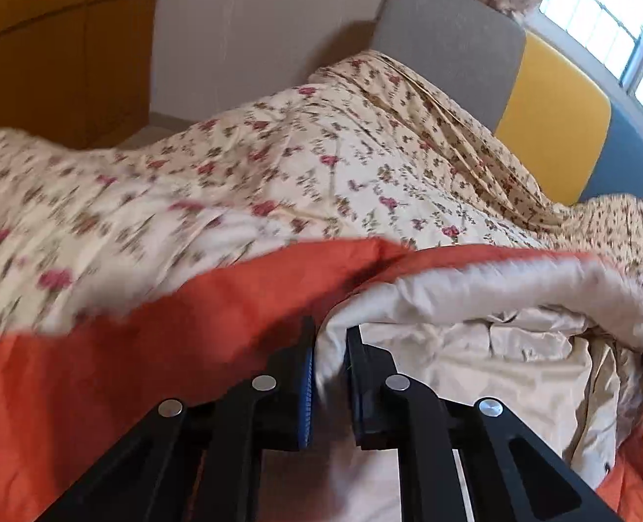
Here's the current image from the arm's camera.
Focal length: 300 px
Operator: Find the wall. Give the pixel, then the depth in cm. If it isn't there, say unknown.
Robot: column 256, row 11, 82 cm
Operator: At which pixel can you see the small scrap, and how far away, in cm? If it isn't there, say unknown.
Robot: unknown
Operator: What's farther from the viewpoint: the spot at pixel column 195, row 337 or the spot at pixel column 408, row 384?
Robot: the spot at pixel column 195, row 337
